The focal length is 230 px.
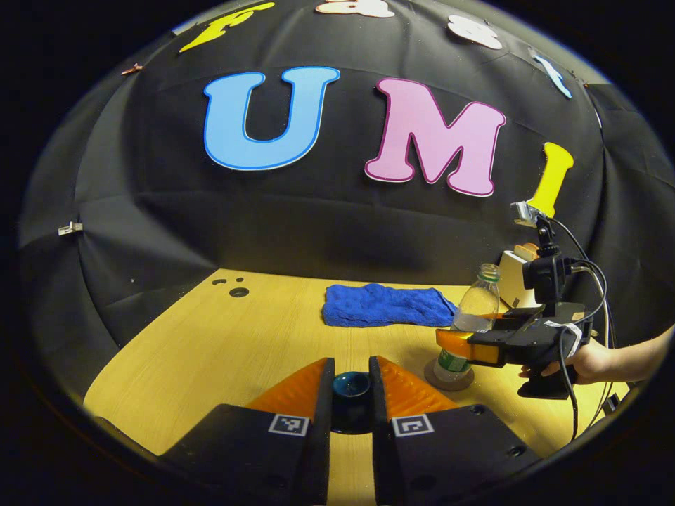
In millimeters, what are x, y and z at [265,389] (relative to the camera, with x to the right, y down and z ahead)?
(-114, 233, 274)

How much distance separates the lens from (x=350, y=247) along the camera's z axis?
606mm

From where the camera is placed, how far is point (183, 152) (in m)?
0.433

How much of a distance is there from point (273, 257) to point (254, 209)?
6.58 inches

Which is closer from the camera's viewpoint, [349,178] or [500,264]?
[349,178]

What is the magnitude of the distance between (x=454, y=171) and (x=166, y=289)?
958mm

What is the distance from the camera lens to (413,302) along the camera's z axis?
52.3 cm

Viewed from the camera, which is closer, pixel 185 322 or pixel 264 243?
pixel 185 322

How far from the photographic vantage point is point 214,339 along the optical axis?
371 mm

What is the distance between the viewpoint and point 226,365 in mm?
311

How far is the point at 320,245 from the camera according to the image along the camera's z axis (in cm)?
60.7

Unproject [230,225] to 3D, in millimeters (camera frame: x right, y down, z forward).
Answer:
(-293, -87, 569)

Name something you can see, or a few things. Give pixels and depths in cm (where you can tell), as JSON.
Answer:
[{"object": "water bottle", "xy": [470, 320]}, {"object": "dark blue teacup lid", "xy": [351, 385], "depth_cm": 11.3}, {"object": "blue cloth", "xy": [382, 304], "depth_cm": 53.4}, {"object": "table", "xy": [213, 337], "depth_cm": 37.7}, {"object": "round coaster", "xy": [462, 384], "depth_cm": 27.5}]

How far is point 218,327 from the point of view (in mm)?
416

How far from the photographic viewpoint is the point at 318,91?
379 millimetres

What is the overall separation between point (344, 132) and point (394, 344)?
0.523 m

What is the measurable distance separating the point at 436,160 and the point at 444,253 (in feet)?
0.992

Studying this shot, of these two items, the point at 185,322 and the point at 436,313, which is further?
the point at 436,313
